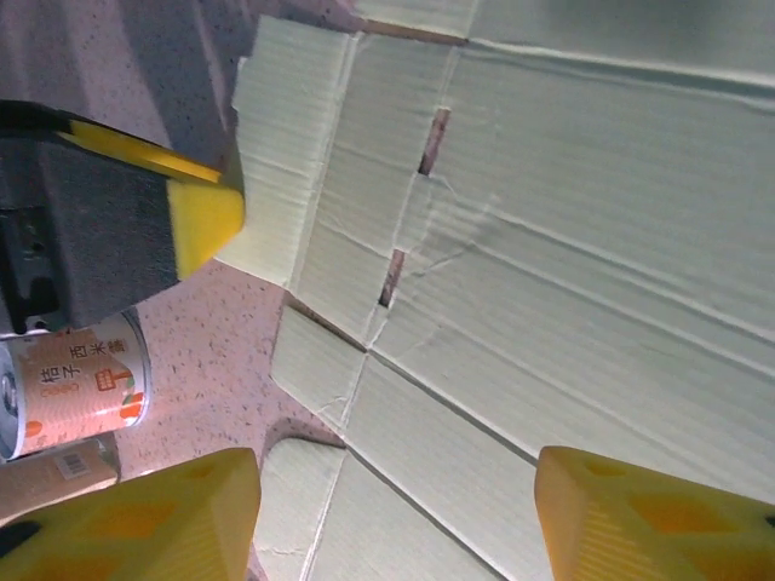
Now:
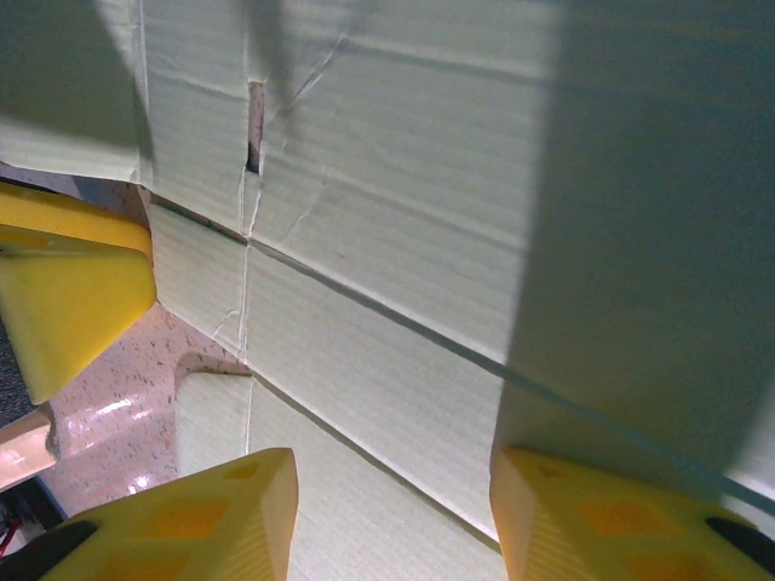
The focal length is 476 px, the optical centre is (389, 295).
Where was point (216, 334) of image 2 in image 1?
[320, 411]
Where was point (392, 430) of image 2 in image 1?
[462, 506]
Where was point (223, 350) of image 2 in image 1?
[321, 423]
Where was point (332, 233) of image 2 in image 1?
[440, 359]
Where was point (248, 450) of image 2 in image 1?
[328, 508]
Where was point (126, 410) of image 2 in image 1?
hidden
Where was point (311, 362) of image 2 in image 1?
[403, 446]
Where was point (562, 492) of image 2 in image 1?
on the gripper
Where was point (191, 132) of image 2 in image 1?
[338, 267]
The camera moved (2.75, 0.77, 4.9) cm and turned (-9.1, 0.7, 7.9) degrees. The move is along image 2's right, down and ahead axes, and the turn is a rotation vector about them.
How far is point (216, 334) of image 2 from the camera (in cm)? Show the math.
In image 1: (320, 411)
Lens distortion: small
With the camera's turn undone = (320, 411) rotated by (9.1, -0.7, -7.9) degrees = (327, 342)
Parallax in x = 327 - 216 = 111 px
Pixels from centre = 327 - 389 = -62 px
Depth = (focal length · move right - pixels from centre · move ahead) / parallax = (476 · 2.75 - (-62) · 4.9) / 111 = (1309 - (-303.8)) / 111 = 1612.8 / 111 = 14.5 cm
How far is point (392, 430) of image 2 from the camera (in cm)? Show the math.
In image 1: (462, 506)
Lens distortion: small
With the camera's turn undone = (462, 506) rotated by (9.1, -0.7, -7.9) degrees = (474, 410)
Parallax in x = 474 - 392 = 82 px
Pixels from centre = 474 - 389 = 85 px
Depth = (focal length · move right - pixels from centre · move ahead) / parallax = (476 · 2.75 - 85 · 4.9) / 82 = (1309 - 416.5) / 82 = 892.5 / 82 = 10.9 cm
